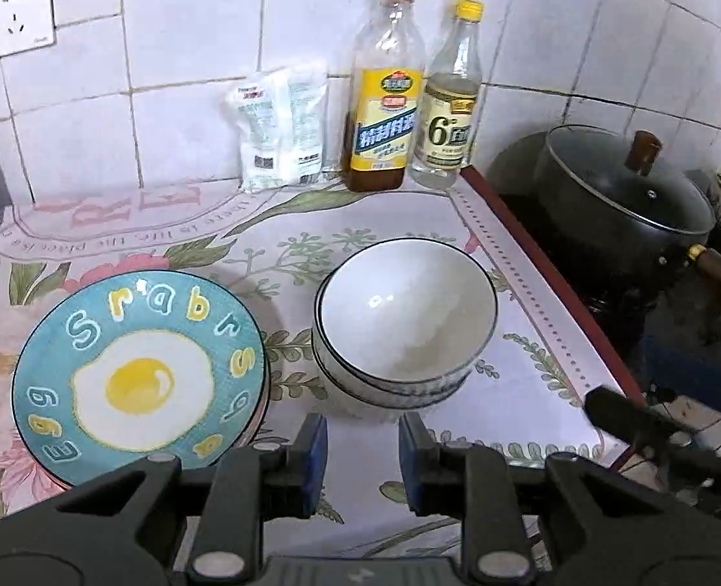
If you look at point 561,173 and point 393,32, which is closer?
point 393,32

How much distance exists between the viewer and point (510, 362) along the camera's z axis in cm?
42.8

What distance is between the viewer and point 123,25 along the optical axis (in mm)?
419

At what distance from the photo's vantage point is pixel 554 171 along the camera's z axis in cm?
53.5

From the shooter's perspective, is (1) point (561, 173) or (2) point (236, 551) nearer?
(2) point (236, 551)

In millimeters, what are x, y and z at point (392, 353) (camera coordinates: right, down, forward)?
(22, 42, 339)

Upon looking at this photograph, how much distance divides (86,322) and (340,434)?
23.0 centimetres

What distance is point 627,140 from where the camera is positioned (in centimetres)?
58.2

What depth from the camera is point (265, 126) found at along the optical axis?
51.8 centimetres

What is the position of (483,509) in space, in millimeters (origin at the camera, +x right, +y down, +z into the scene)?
(21, 36, 74)

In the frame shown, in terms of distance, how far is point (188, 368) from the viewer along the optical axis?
0.355 meters

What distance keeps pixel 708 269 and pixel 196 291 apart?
1.624 feet

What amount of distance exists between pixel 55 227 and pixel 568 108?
733 mm

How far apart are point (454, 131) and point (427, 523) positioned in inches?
17.64

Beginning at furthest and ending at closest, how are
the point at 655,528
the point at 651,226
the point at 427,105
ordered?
the point at 427,105
the point at 651,226
the point at 655,528

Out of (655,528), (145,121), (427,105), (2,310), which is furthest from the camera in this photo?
(427,105)

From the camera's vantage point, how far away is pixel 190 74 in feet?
1.605

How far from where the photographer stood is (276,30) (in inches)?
19.01

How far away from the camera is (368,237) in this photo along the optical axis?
0.536 metres

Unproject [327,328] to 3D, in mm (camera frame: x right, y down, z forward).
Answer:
(-22, 24, 327)

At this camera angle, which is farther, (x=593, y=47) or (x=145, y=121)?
(x=593, y=47)

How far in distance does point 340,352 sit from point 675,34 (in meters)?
0.769

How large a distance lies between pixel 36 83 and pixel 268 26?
274 mm
